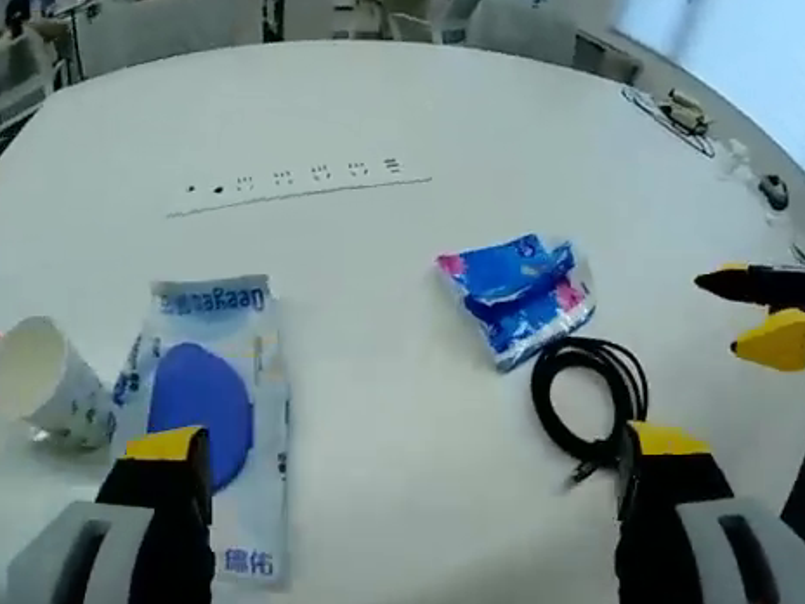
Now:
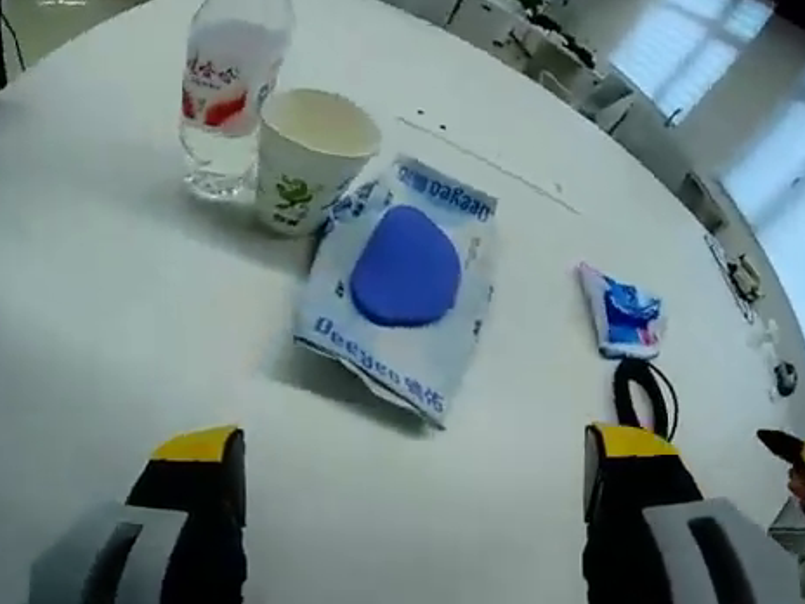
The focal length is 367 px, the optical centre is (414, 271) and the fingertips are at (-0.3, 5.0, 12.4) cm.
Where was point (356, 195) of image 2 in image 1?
[129, 365]
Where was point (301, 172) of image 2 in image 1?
[40, 425]
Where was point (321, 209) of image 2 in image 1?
[90, 420]
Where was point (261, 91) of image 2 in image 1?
out of view
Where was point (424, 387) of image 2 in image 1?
[248, 552]
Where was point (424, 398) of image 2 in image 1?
[249, 566]
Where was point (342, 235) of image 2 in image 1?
[128, 422]
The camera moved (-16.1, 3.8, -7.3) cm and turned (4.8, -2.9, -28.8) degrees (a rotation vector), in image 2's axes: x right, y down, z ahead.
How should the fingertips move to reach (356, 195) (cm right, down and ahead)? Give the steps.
Match in image 1: (129, 365)
Lens distortion: too large to triangulate
Depth ~ 28.0 cm
Right of the camera = (x - centre x) * depth / focal length = (356 - 414) * 28.0 / 367 = -4.4 cm
Down from the camera = (y - centre y) * depth / focal length = (195 - 271) * 28.0 / 367 = -5.8 cm
From the fingertips = (right, down, depth) - fingertips = (-4.4, -5.8, 28.0) - (-0.3, 5.0, 12.4) = (-4.1, -10.8, 15.6) cm
Between the fingers? no
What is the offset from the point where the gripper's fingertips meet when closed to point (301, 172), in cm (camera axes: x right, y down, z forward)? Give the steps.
Match in image 1: (40, 425)
Lens distortion: too large to triangulate
Depth ~ 18.8 cm
Right of the camera ~ -6.2 cm
Down from the camera ~ -5.4 cm
From the fingertips = (right, down, depth) - fingertips = (-6.2, -5.4, 18.8) - (-0.3, 5.0, 12.4) = (-5.9, -10.4, 6.4) cm
Between the fingers? no
